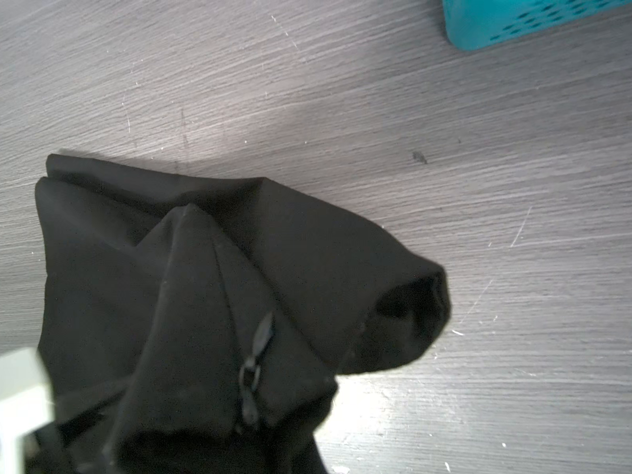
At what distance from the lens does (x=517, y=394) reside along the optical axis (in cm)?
21.2

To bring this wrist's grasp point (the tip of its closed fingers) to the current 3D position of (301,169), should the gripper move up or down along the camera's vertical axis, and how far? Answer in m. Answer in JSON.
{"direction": "up", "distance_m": 0.105}

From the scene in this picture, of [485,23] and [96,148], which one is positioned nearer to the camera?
[485,23]

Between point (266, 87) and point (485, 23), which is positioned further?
point (266, 87)

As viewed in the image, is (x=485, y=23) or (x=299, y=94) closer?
(x=485, y=23)

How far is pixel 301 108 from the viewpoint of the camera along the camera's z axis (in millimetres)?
222

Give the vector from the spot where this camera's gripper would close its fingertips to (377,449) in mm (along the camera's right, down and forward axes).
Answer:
(63, 112, 133)

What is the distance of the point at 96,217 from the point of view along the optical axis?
23.1 cm

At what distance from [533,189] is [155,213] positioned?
0.30 m

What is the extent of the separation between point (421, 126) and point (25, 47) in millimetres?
426

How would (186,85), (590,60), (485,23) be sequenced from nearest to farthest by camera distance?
1. (485,23)
2. (590,60)
3. (186,85)

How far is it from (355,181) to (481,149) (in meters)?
0.09

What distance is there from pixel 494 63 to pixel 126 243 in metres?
0.32

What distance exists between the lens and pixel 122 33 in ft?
0.79

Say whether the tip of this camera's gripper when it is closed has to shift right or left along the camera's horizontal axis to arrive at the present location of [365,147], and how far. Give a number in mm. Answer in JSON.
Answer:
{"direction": "right", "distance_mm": 52}

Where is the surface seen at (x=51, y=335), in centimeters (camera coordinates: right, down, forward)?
(-29.7, 10.4, 25.8)

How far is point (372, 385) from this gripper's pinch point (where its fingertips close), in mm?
157

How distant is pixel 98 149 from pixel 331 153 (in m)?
0.24

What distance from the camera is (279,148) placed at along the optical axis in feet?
0.74

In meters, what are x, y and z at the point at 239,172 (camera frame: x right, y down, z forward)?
(-0.070, -0.054, 0.231)

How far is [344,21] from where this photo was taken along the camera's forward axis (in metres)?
0.22

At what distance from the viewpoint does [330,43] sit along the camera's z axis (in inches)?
8.57

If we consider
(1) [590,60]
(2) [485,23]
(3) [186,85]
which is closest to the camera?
(2) [485,23]

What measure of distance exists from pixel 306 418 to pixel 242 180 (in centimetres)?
18.9

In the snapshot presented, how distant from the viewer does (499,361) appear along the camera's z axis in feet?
0.70

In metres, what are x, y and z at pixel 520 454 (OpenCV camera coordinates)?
(0.144, 0.146, 0.213)

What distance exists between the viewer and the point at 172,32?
23.4 cm
